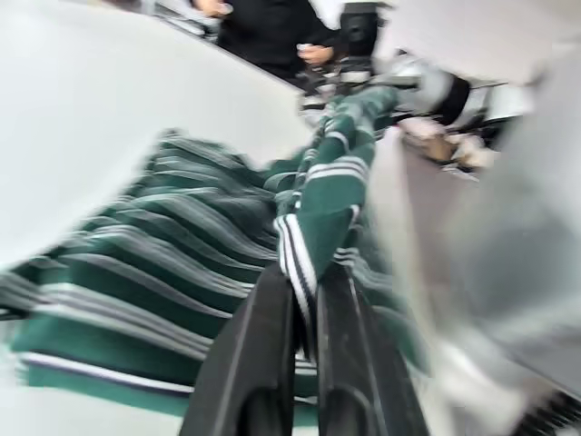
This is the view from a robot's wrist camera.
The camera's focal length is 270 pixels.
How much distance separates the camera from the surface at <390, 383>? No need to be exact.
Roughly 0.05 meters.
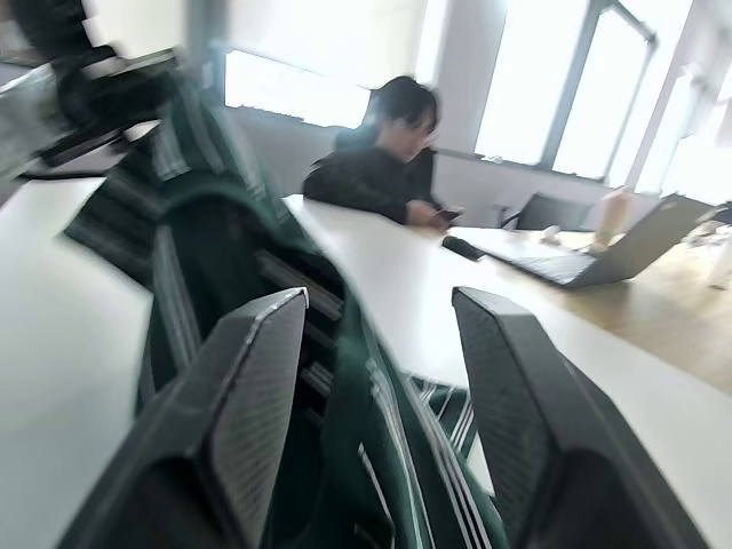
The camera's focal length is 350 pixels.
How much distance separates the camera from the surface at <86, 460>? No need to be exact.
Roughly 0.21 meters.
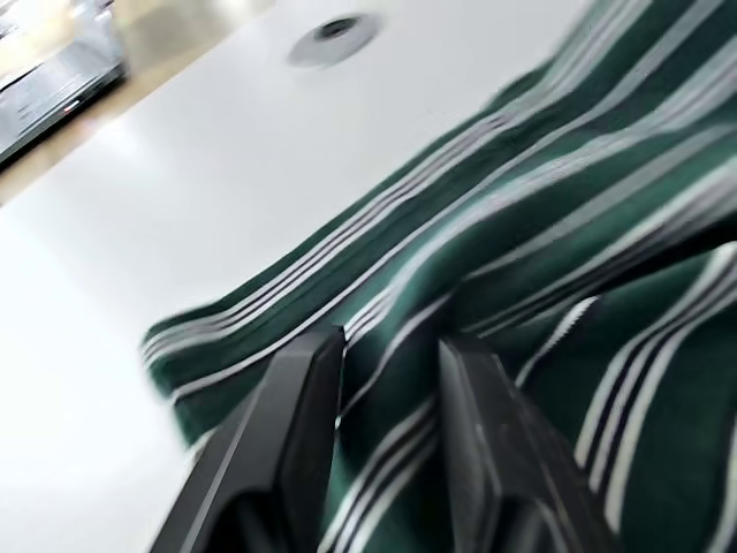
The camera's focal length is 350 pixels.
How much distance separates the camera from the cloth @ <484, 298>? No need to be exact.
Roughly 0.09 meters.
